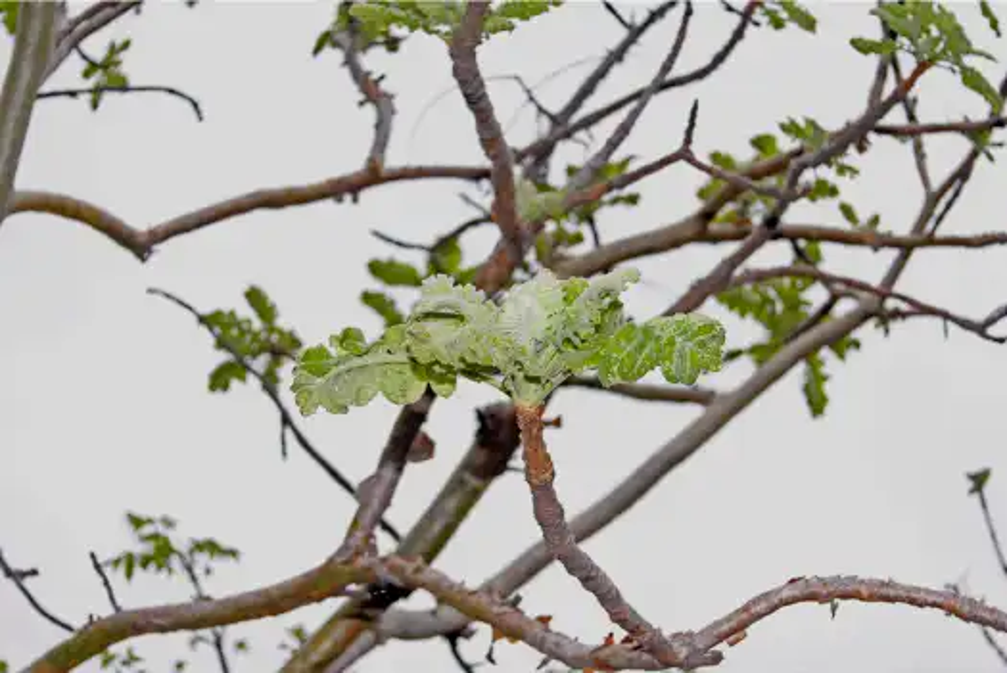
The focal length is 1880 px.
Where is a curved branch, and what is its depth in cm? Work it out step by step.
Pixel: (223, 208)
Edge pixels: (12, 211), (488, 173)
Apparent size = sqrt((488 - 12)^2 + (211 - 173)^2) = 478 px
Physical size ≈ 23.3 cm
Distance = focal length * physical size / apparent size = 1880 * 23.3 / 478 = 91.6 cm
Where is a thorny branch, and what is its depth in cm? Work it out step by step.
Pixel: (275, 401)
Edge pixels: (156, 288), (396, 539)
Apparent size = sqrt((396 - 156)^2 + (539 - 288)^2) = 347 px
Physical size ≈ 18.2 cm
Distance = focal length * physical size / apparent size = 1880 * 18.2 / 347 = 98.6 cm
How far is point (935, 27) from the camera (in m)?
0.792
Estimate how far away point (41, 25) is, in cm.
75.2
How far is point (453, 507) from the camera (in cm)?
101.3
